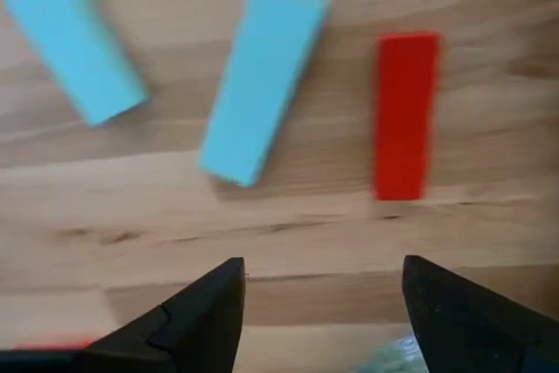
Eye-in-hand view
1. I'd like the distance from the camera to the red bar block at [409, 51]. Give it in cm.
16.3
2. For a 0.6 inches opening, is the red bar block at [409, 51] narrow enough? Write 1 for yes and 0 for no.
0
